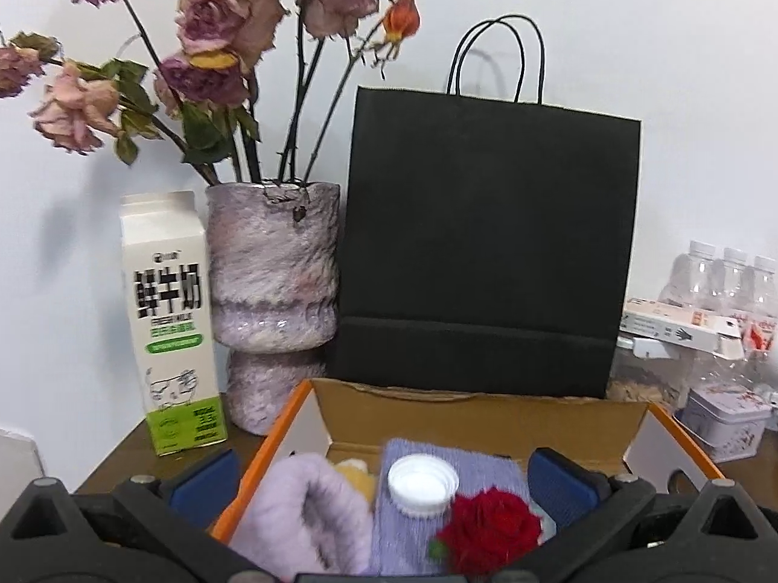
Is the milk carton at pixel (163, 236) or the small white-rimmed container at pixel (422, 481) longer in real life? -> milk carton
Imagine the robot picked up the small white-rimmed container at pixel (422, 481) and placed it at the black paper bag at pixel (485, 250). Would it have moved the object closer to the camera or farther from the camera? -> farther
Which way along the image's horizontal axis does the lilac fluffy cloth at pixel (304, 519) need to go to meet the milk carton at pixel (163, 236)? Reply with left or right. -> left
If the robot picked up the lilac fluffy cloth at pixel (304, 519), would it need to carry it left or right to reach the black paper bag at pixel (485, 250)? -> right
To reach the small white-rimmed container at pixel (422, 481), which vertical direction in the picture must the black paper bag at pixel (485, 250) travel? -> down
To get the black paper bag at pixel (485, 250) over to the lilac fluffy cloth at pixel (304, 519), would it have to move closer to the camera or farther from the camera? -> closer
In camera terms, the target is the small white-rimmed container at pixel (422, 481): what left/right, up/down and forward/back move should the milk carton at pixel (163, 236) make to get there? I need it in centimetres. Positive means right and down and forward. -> 20.2, 16.6, -8.1
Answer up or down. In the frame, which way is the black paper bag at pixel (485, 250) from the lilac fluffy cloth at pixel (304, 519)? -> up
